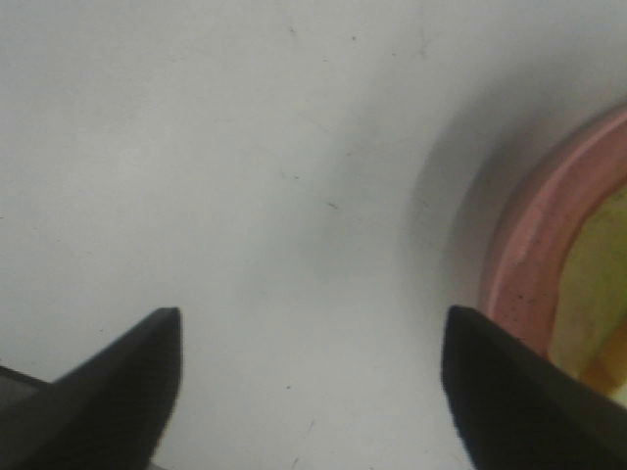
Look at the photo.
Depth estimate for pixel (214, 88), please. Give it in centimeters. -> The camera is 22.5 centimeters from pixel (214, 88).
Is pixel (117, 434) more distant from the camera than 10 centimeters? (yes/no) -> No.
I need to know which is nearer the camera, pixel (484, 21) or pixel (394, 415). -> Pixel (484, 21) sits closer.
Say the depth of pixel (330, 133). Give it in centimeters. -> It's roughly 23.2 centimeters from the lens.
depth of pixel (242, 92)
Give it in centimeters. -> Around 22.6 centimeters.
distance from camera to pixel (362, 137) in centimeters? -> I'd say 23.3 centimeters.
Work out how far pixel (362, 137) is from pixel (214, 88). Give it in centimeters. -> About 7.3 centimeters, straight-line.
